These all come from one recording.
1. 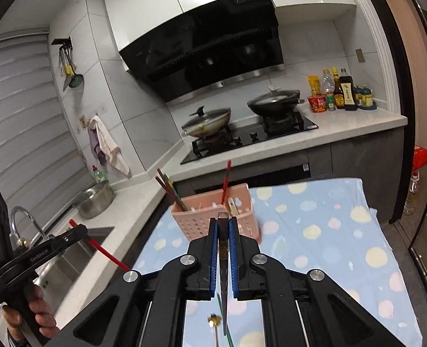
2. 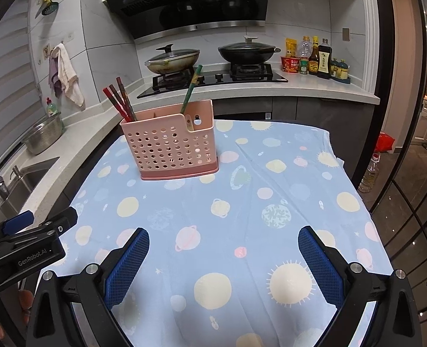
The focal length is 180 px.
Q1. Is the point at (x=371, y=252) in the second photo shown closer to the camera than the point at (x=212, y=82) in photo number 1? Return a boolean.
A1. True

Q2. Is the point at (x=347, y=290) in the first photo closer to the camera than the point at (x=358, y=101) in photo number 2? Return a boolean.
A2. True

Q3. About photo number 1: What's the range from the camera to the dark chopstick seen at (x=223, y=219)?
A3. 0.115 m

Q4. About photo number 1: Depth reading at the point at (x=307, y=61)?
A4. 1.002 m

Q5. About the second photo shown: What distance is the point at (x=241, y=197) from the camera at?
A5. 0.336 m

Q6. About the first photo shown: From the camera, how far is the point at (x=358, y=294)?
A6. 0.197 m

